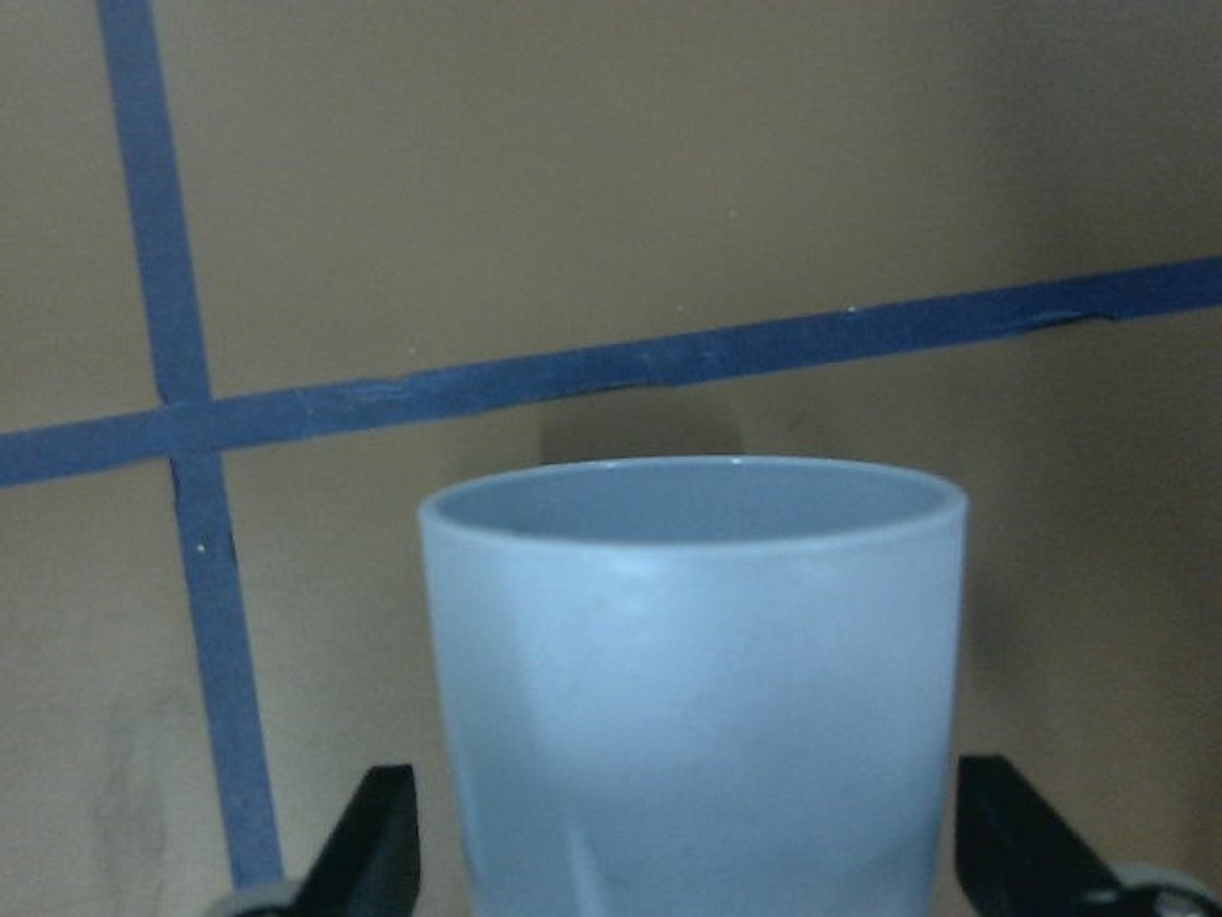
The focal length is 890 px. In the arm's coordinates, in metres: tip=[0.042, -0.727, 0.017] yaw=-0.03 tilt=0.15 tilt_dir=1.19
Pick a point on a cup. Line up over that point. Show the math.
Cup: at (697, 688)
Spot straight below the gripper: (680, 781)
Gap right in the image ≈ -0.003 m
Gap up in the image ≈ 0.026 m
Image right, in the arm's axes = (cos(yaw), sin(yaw)) = (cos(-0.03), sin(-0.03)) = (1.000, -0.030)
Image up, in the arm's axes = (-sin(yaw), cos(yaw)) = (0.030, 1.000)
Move = gap right × image right + gap up × image up = -0.003 × (1.000, -0.030) + 0.026 × (0.030, 1.000) = (-0.002, 0.026) m
Goal = tip + move = (0.042, -0.727) + (-0.002, 0.026) = (0.040, -0.701) m
Length of the move = √((-0.002)² + 0.026²) = 0.026 m
Lined up to begin with (within 0.02 m)? 0.026 ≥ 0.02, so no
